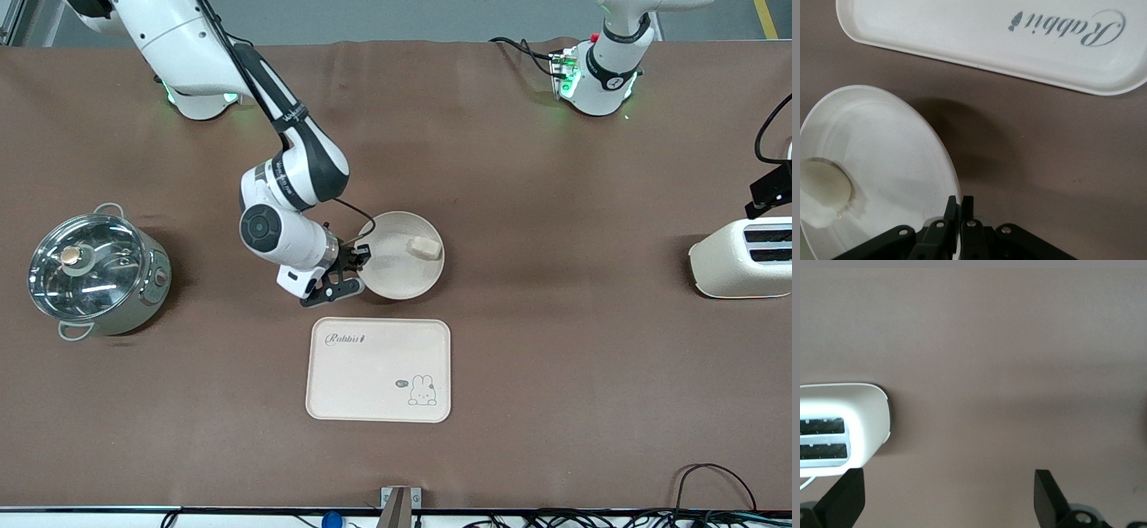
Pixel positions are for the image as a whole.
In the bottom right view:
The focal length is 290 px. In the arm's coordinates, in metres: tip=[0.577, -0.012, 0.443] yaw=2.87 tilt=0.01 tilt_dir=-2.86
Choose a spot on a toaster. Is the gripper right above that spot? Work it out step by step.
Toaster: at (808, 437)
Where the gripper would land: (961, 389)
Error right in the image ≈ -0.250 m
Error up in the image ≈ -0.057 m
Image right, in the arm's axes = (cos(yaw), sin(yaw)) = (cos(2.87), sin(2.87)) = (-0.963, 0.268)
Image up, in the arm's axes = (-sin(yaw), cos(yaw)) = (-0.268, -0.963)
Move = error right × image right + error up × image up = -0.250 × (-0.963, 0.268) + (-0.057) × (-0.268, -0.963) = (0.256, -0.012) m
Target = tip + move = (0.577, -0.012) + (0.256, -0.012) = (0.833, -0.024) m
Length of the move = √(0.256² + (-0.012)²) = 0.256 m
Lined up (within 0.02 m)? 0.256 ≥ 0.02, so no
